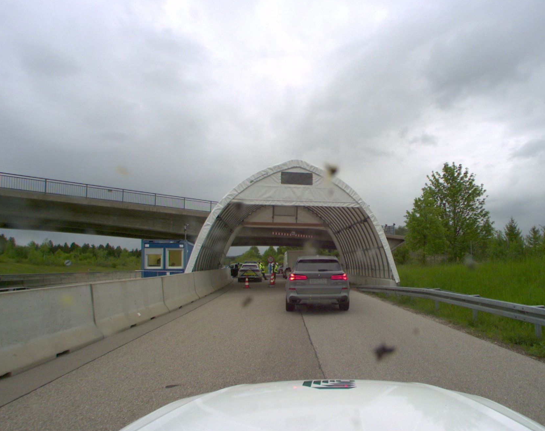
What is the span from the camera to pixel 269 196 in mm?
16453

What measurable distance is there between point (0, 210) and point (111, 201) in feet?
23.7

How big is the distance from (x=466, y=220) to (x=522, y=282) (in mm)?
22253

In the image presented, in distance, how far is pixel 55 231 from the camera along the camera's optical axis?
38249mm

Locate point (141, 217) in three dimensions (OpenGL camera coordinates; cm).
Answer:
(-1182, -40, -3240)

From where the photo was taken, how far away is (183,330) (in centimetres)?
740

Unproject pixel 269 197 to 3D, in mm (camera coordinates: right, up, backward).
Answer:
(-7, 826, -16438)

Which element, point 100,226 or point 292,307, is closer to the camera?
point 292,307

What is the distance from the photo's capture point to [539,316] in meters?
4.70

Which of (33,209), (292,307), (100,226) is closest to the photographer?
(292,307)

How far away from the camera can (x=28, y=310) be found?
559cm

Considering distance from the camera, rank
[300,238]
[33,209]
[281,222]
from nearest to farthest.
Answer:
1. [281,222]
2. [33,209]
3. [300,238]

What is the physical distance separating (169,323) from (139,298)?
1.14m

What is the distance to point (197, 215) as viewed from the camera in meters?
32.7

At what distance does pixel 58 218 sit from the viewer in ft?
97.2

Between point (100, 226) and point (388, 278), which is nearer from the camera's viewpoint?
point (388, 278)

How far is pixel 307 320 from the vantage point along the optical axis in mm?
8127

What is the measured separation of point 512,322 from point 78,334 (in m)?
9.13

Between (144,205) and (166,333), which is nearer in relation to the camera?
(166,333)

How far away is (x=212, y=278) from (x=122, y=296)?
387 inches

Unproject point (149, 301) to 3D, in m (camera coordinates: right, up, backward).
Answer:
(-3.43, -2.48, -9.59)

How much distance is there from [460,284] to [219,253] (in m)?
17.3

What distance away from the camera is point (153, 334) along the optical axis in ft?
23.6
